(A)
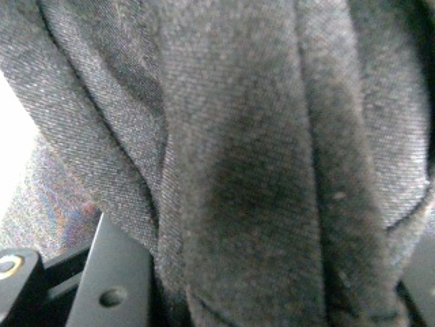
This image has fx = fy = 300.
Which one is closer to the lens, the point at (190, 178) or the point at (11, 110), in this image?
the point at (190, 178)
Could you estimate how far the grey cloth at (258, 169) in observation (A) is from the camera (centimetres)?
5.6 centimetres
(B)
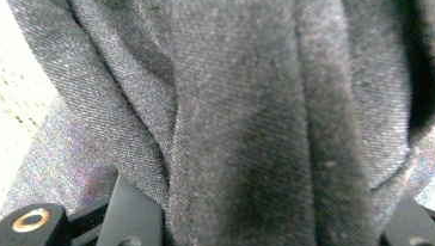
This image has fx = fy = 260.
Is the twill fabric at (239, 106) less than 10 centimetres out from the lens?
yes
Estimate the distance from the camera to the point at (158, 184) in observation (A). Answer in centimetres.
7.2 centimetres
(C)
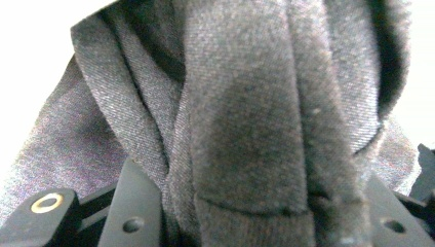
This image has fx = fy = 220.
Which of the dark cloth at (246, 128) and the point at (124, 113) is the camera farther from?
the point at (124, 113)
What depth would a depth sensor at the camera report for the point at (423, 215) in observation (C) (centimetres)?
6.6 centimetres
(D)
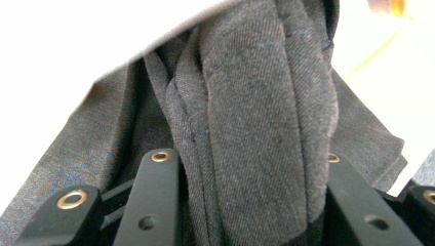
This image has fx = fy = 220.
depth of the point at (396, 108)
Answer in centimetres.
21.8 centimetres
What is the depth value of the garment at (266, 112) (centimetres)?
5.4 centimetres
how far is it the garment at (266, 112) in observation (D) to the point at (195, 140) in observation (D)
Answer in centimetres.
2.6 centimetres
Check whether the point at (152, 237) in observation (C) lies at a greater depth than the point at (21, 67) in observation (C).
no
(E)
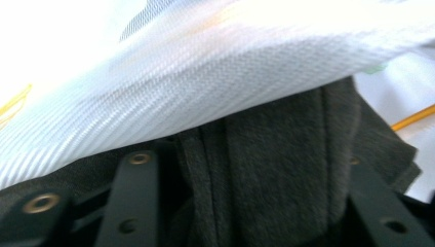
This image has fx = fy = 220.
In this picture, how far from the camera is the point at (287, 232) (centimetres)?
5.9 centimetres
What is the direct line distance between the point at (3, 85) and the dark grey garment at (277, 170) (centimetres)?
20.1 centimetres
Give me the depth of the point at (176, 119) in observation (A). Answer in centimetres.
6.1 centimetres
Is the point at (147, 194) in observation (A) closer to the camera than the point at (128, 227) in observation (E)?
no
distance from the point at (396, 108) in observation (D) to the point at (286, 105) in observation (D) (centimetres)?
22.9 centimetres
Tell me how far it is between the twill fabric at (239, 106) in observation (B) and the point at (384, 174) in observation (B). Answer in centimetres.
3.9 centimetres
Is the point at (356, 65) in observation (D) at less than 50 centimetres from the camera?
yes
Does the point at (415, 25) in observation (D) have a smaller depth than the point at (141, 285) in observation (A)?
no
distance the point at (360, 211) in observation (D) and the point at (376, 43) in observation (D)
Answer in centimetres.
24.5 centimetres
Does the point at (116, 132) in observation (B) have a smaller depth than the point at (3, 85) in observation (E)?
yes
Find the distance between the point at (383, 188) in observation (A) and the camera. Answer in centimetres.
6.0 centimetres
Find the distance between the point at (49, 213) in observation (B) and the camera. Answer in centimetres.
6.9 centimetres
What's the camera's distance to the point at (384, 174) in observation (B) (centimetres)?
6.0 centimetres
